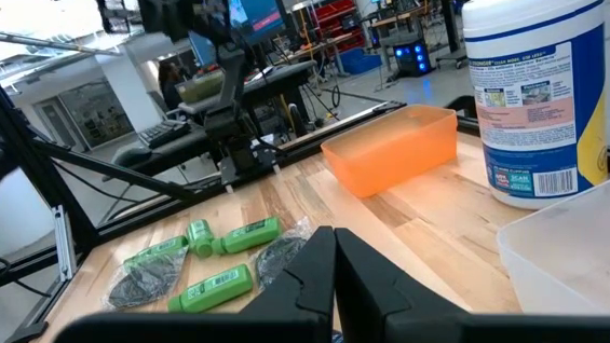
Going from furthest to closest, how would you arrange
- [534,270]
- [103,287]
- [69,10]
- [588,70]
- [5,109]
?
[69,10] → [5,109] → [103,287] → [588,70] → [534,270]

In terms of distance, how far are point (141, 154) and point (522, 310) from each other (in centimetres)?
108.0

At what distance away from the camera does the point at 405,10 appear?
4281mm

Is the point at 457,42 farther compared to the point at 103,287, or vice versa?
the point at 457,42

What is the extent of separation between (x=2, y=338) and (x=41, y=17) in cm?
484.1

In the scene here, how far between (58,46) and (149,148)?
13.680 ft

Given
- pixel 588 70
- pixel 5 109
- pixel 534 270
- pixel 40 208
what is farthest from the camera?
pixel 40 208

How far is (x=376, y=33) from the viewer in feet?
15.331

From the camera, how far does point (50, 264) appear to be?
2.321ft

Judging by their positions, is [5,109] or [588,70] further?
[5,109]

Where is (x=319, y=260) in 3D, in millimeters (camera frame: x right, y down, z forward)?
(3, 20, 80)

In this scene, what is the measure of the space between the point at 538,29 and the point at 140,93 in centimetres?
508.2

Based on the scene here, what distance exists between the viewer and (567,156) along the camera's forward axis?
1.065 ft

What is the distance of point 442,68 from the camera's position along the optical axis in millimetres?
4084

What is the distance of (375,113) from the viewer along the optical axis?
834 millimetres

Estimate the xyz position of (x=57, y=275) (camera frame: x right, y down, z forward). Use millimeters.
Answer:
(-444, 187, 614)

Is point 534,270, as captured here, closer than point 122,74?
Yes

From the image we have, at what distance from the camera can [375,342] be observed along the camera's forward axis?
64 mm

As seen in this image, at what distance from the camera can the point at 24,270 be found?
704mm

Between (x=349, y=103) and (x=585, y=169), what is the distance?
3641mm

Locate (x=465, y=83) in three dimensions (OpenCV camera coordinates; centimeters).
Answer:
(148.1, -80.9, 326.5)

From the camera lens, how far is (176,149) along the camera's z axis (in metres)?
1.120

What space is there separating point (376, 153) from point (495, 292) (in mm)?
231
